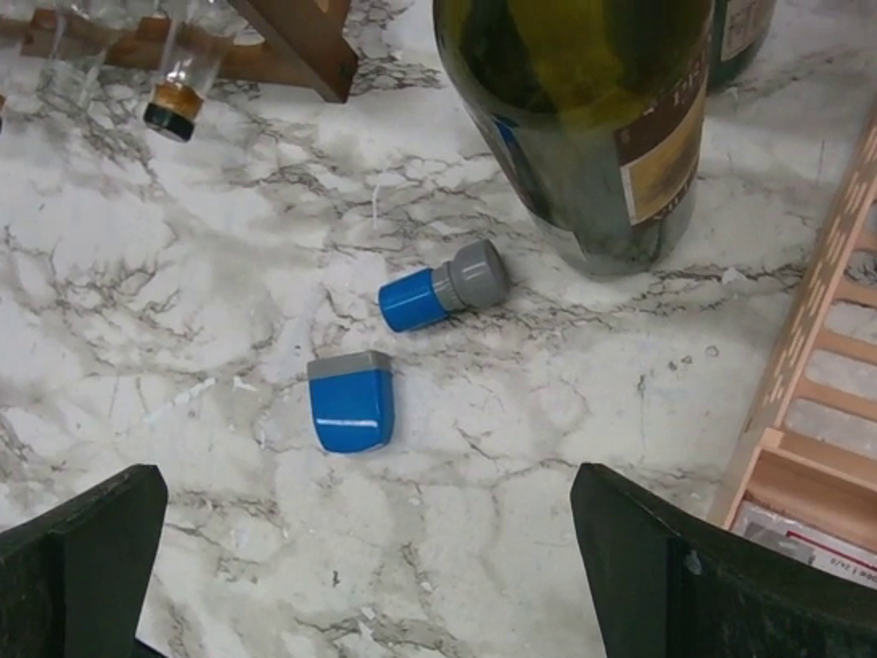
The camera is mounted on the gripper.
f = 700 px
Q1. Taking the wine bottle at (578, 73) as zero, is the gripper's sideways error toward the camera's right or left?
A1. Left.

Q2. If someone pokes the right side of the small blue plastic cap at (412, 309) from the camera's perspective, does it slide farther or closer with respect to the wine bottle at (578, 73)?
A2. Farther.

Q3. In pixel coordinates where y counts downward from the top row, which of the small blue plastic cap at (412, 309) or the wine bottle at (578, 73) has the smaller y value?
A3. The wine bottle.

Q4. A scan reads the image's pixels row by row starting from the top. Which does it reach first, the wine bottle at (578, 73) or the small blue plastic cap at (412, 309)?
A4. The wine bottle.

